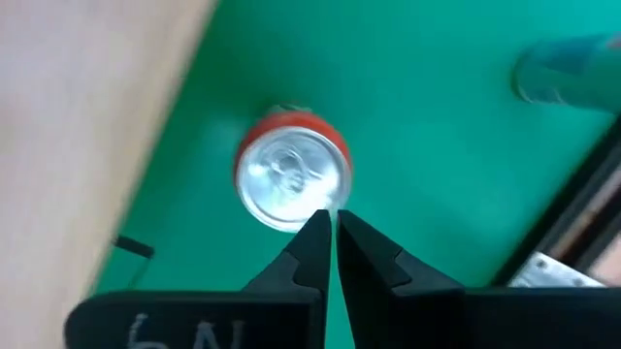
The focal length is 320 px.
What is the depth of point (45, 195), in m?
0.129
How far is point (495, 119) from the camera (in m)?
0.288
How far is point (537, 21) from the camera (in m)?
0.265
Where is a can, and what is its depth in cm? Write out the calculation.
Location: (290, 181)
Endpoints: (249, 209), (337, 131)
Apparent span = √((337 − 249)² + (209 − 131)²) = 118 px
Real span ≈ 6.1 cm
Depth = focal length × real span ÷ apparent span = 320 × 6.1 ÷ 118 = 16.5 cm
